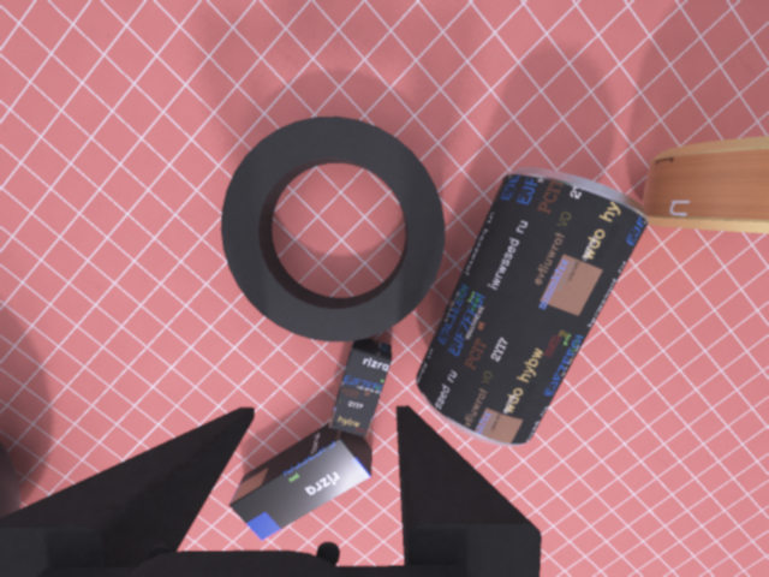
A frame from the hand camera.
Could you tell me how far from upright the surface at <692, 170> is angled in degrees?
~16°
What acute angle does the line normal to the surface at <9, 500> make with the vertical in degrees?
~59°
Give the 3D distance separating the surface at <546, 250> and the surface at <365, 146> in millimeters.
~95 mm
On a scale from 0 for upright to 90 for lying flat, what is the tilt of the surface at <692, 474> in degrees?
~90°
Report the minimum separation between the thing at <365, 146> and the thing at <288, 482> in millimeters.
~58 mm
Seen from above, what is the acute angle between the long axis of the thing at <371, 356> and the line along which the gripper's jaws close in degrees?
~73°
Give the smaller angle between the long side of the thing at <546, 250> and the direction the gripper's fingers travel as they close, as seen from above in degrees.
~68°
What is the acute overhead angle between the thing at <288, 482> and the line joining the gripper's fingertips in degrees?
~33°
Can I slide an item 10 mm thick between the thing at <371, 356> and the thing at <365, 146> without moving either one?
no
